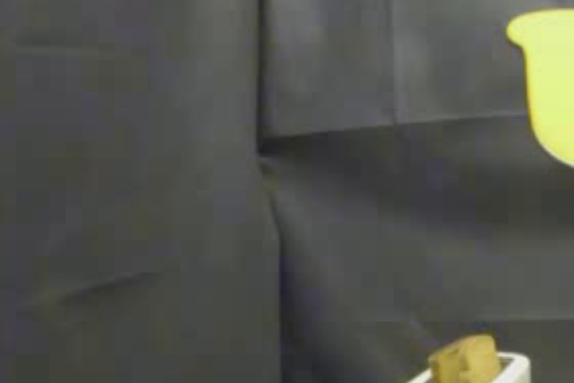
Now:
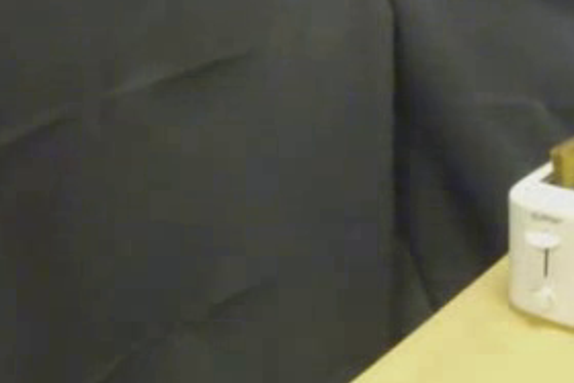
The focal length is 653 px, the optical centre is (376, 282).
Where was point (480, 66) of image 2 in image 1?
[357, 282]
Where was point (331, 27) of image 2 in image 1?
[223, 247]
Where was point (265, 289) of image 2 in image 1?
out of view
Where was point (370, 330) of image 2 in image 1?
out of view
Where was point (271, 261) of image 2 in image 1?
out of view
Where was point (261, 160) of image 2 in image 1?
[161, 369]
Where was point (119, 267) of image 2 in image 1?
out of view
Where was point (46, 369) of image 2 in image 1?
out of view
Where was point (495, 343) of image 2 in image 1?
out of view
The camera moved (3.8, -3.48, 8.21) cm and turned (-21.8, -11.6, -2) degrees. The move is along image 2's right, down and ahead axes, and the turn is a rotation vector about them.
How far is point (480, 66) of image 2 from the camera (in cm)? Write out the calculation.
In image 1: (357, 282)
Lens distortion: too large to triangulate
Depth by eye ≈ 107.2 cm
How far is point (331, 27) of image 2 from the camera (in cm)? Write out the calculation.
In image 1: (223, 247)
Lens distortion: too large to triangulate
Depth by eye ≈ 99.2 cm
